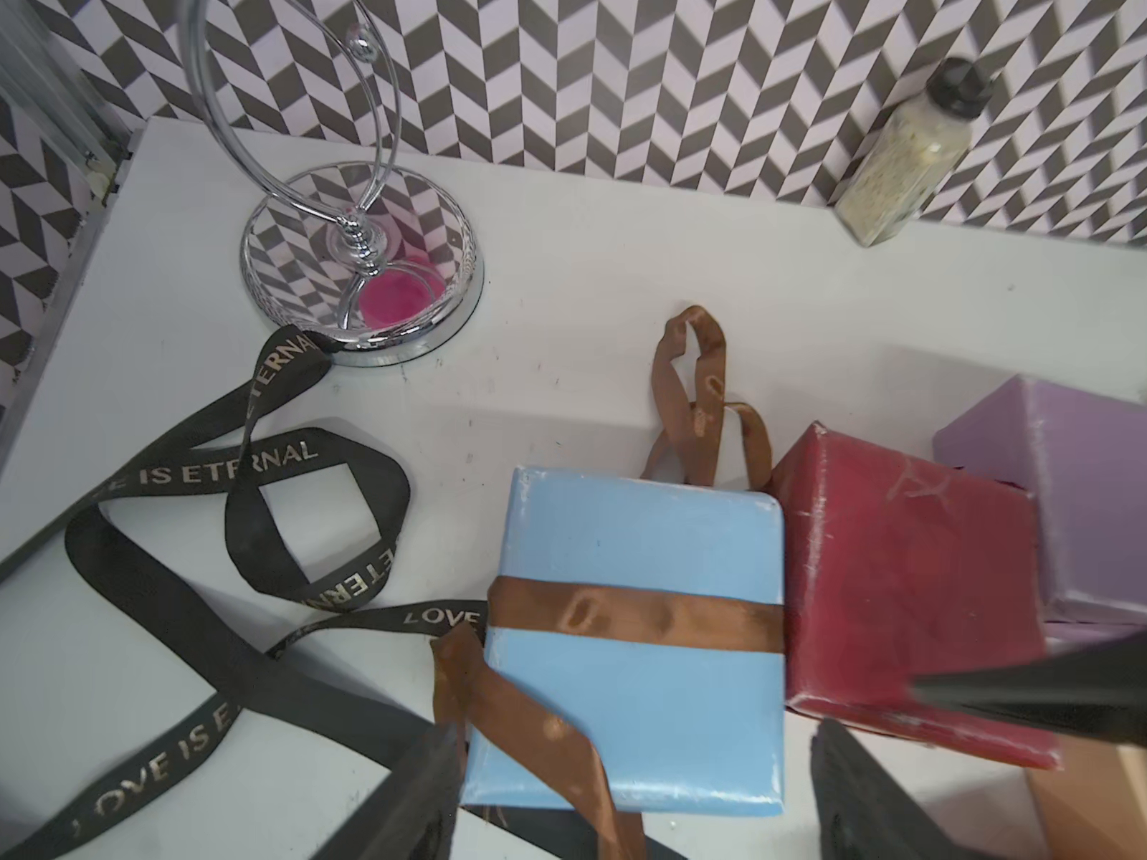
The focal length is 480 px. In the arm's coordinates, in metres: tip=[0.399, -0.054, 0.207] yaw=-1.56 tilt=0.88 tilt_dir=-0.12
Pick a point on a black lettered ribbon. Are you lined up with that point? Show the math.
Black lettered ribbon: pixel (253, 682)
Spot straight below the gripper: (554, 692)
Error right in the image ≈ -0.151 m
Error up in the image ≈ 0.004 m
Image right, in the arm's axes = (cos(yaw), sin(yaw)) = (cos(-1.56), sin(-1.56)) = (0.011, -1.000)
Image up, in the arm's axes = (-sin(yaw), cos(yaw)) = (1.000, 0.011)
Move = error right · image right + error up · image up = -0.151 · (0.011, -1.000) + 0.004 · (1.000, 0.011) = (0.002, 0.151) m
Target = tip + move = (0.399, -0.054) + (0.002, 0.151) = (0.401, 0.097) m
Length of the move = √(0.002² + 0.151²) = 0.151 m
Lined up (within 0.02 m)? 0.151 ≥ 0.02, so no
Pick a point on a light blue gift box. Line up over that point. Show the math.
Light blue gift box: pixel (679, 712)
Spot straight below the gripper: (554, 692)
Error right in the image ≈ 0.055 m
Error up in the image ≈ -0.008 m
Image right, in the arm's axes = (cos(yaw), sin(yaw)) = (cos(-1.56), sin(-1.56)) = (0.011, -1.000)
Image up, in the arm's axes = (-sin(yaw), cos(yaw)) = (1.000, 0.011)
Move = error right · image right + error up · image up = 0.055 · (0.011, -1.000) + (-0.008) · (1.000, 0.011) = (-0.007, -0.055) m
Target = tip + move = (0.399, -0.054) + (-0.007, -0.055) = (0.392, -0.109) m
Length of the move = √((-0.007)² + (-0.055)²) = 0.055 m
Lined up to begin with (within 0.02 m)? 0.055 ≥ 0.02, so no
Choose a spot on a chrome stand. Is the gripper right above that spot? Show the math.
Chrome stand: pixel (363, 266)
Spot straight below the gripper: (554, 692)
Error right in the image ≈ -0.135 m
Error up in the image ≈ 0.249 m
Image right, in the arm's axes = (cos(yaw), sin(yaw)) = (cos(-1.56), sin(-1.56)) = (0.011, -1.000)
Image up, in the arm's axes = (-sin(yaw), cos(yaw)) = (1.000, 0.011)
Move = error right · image right + error up · image up = -0.135 · (0.011, -1.000) + 0.249 · (1.000, 0.011) = (0.248, 0.138) m
Target = tip + move = (0.399, -0.054) + (0.248, 0.138) = (0.647, 0.084) m
Length of the move = √(0.248² + 0.138²) = 0.284 m
Lined up (within 0.02 m)? 0.284 ≥ 0.02, so no
